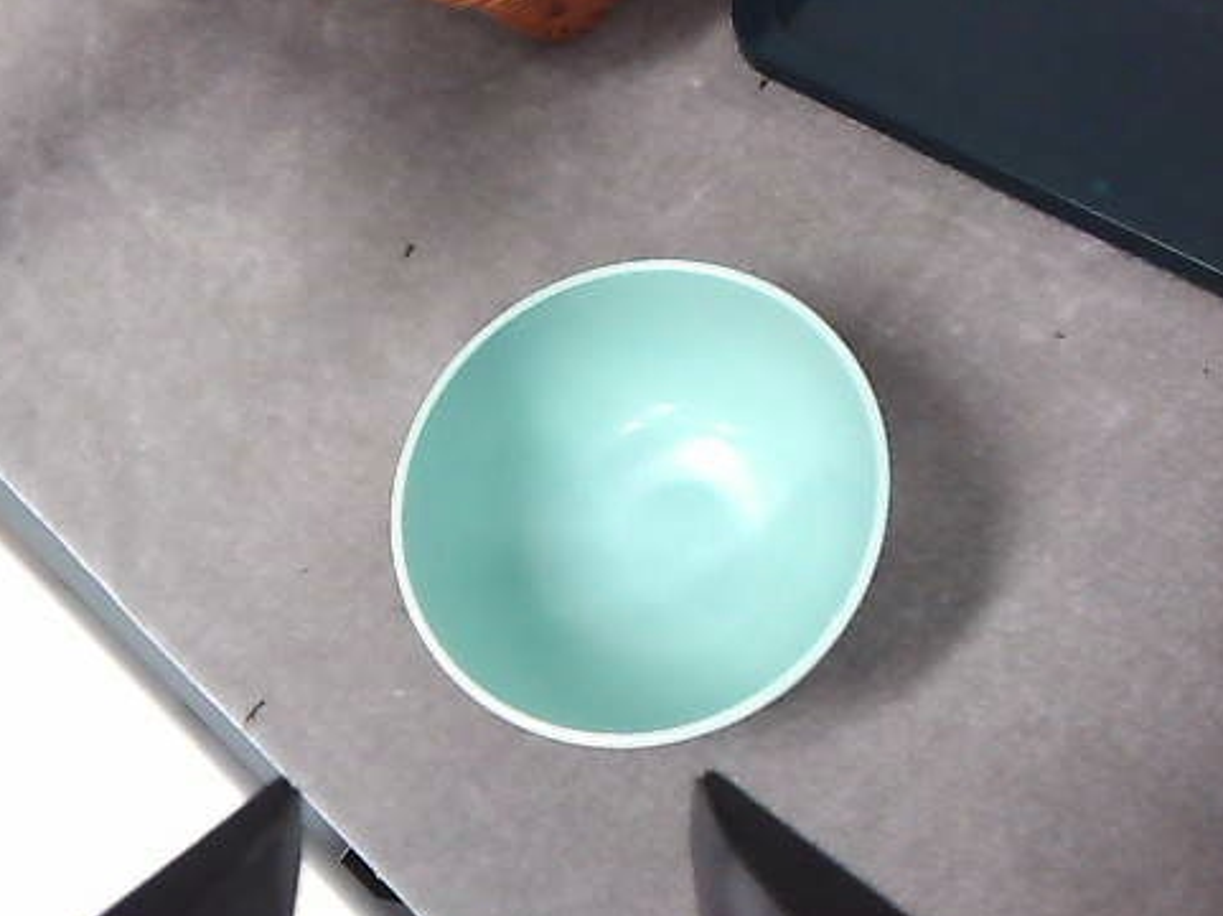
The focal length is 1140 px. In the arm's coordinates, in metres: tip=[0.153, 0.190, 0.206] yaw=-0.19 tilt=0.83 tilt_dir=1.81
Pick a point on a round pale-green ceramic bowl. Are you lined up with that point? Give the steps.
Round pale-green ceramic bowl: at (647, 499)
Spot straight below the gripper: (796, 911)
Error right in the picture ~ -0.030 m
Error up in the picture ~ 0.110 m
Picture right, in the arm's axes = (cos(yaw), sin(yaw)) = (cos(-0.19), sin(-0.19)) = (0.982, -0.189)
Picture up, in the arm's axes = (-sin(yaw), cos(yaw)) = (0.189, 0.982)
Move = error right * picture right + error up * picture up = -0.030 * (0.982, -0.189) + 0.110 * (0.189, 0.982) = (-0.009, 0.114) m
Target = tip + move = (0.153, 0.190) + (-0.009, 0.114) = (0.144, 0.304) m
Distance to move = sqrt((-0.009)**2 + 0.114**2) = 0.114 m
Lined up (within 0.02 m)? 0.114 >= 0.02, so no
